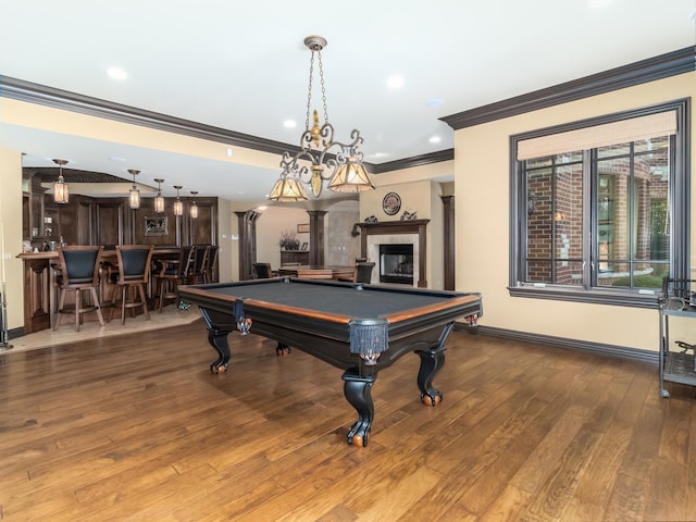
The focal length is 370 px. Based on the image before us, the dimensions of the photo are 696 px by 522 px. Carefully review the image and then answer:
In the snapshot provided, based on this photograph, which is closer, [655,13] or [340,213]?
[655,13]

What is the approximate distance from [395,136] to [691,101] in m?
3.23

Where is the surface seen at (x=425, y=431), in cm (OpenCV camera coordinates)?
(47, 103, 223)

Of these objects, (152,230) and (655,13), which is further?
(152,230)

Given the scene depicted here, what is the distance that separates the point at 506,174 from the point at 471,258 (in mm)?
1073

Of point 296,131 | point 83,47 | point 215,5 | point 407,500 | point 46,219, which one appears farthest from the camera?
point 46,219

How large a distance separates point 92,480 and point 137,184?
7.87m

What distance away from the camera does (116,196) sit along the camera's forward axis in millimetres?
9109

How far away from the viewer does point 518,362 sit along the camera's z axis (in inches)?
138

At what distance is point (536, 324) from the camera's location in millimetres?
4172

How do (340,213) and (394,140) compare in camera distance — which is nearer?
(394,140)

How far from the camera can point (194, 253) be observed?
670 centimetres

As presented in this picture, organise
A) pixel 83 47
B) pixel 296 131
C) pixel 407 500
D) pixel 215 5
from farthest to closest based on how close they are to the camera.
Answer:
pixel 296 131
pixel 83 47
pixel 215 5
pixel 407 500

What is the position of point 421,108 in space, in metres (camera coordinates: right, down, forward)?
(0.87, -1.81, 4.39)

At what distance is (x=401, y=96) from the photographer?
4059 millimetres

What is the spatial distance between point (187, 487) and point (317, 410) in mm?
989

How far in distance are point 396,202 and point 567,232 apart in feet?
11.5

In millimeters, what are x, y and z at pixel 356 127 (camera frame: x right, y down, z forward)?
(112, -1829, 5090)

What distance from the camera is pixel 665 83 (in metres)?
3.37

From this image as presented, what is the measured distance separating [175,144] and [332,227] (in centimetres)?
638

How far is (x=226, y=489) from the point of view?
1.70 m

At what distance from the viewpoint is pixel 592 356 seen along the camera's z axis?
12.1 ft

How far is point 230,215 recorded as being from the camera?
10359mm
